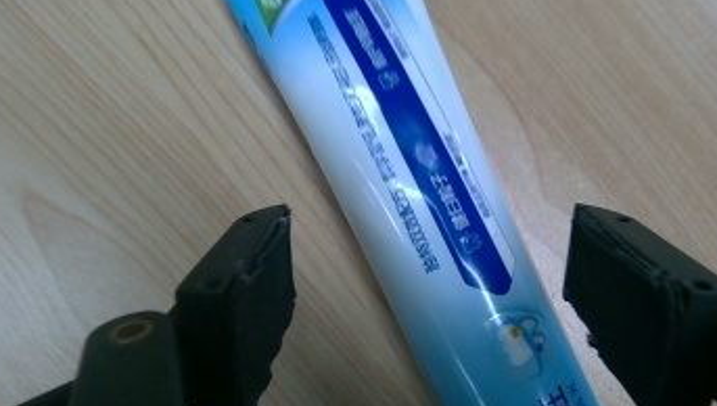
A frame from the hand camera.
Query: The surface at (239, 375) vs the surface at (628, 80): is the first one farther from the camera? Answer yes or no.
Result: No
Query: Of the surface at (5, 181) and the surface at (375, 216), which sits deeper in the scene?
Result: The surface at (5, 181)
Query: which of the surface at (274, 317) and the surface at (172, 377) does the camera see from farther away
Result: The surface at (274, 317)
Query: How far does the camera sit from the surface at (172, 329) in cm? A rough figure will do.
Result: 7 cm
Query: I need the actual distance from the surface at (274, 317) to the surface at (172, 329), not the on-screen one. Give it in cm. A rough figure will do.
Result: 2 cm
